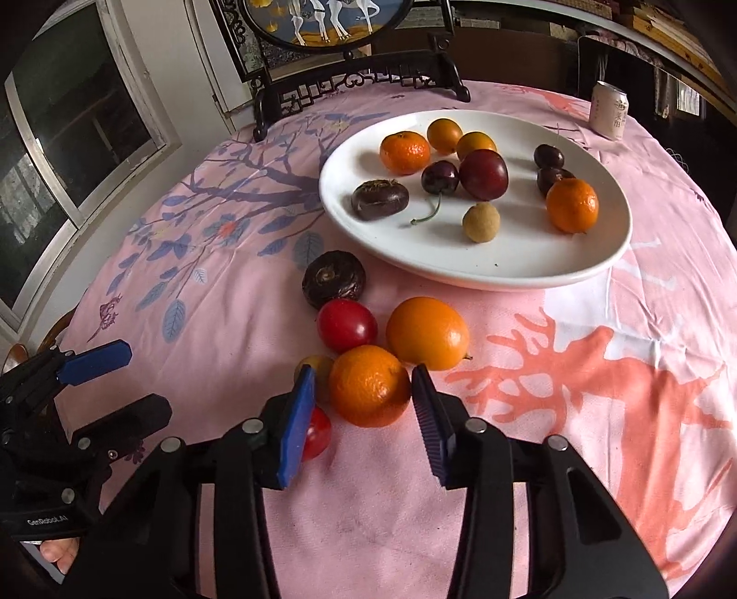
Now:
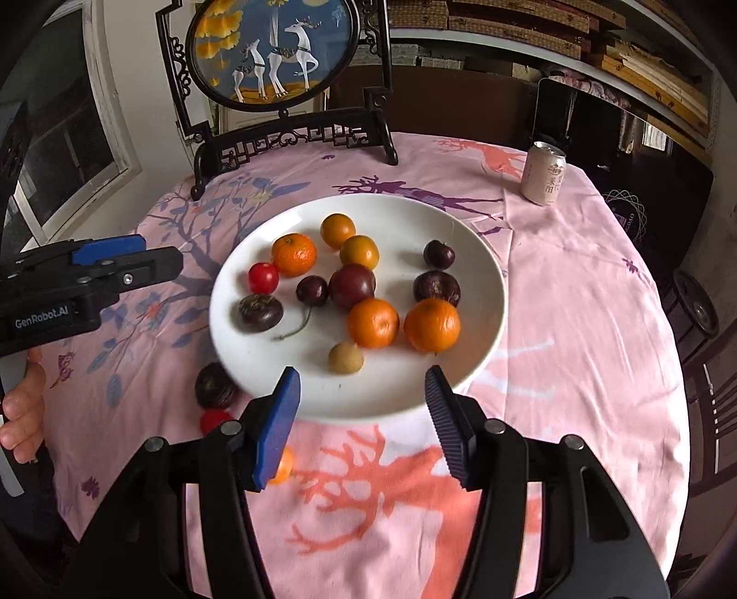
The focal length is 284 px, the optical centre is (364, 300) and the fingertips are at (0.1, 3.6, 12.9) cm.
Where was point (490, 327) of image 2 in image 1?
[620, 215]
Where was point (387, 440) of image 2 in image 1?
[556, 322]
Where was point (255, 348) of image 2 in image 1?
[382, 234]
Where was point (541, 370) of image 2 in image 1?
[661, 263]
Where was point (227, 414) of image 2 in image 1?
[358, 305]
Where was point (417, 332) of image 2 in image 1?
[563, 208]
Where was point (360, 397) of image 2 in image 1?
[523, 273]
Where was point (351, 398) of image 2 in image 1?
[514, 274]
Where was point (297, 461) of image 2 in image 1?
[462, 360]
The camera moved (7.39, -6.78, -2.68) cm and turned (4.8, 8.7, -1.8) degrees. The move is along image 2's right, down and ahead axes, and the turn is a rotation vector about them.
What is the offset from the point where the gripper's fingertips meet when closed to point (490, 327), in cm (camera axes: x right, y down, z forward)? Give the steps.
Match in image 1: (620, 215)
Lens distortion: too large to triangulate
Estimated depth: about 19.7 cm
Right of the camera: about 9.4 cm
Down from the camera: about 2.0 cm
From the fingertips = (right, down, depth) - fingertips = (9.4, 2.0, 19.7) - (0.1, 3.6, 12.9) = (9.3, -1.6, 6.8) cm
Would the fingertips close on that exact spot? no
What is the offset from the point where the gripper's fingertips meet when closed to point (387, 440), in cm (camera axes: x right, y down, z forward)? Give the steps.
Match in image 1: (556, 322)
Lens distortion: too large to triangulate
Estimated depth: about 17.8 cm
Right of the camera: about 1.5 cm
Down from the camera: about 9.6 cm
From the fingertips = (right, down, depth) - fingertips = (1.5, 9.6, 17.8) - (0.1, 3.6, 12.9) = (1.4, 6.0, 4.9) cm
Would the fingertips close on that exact spot? no
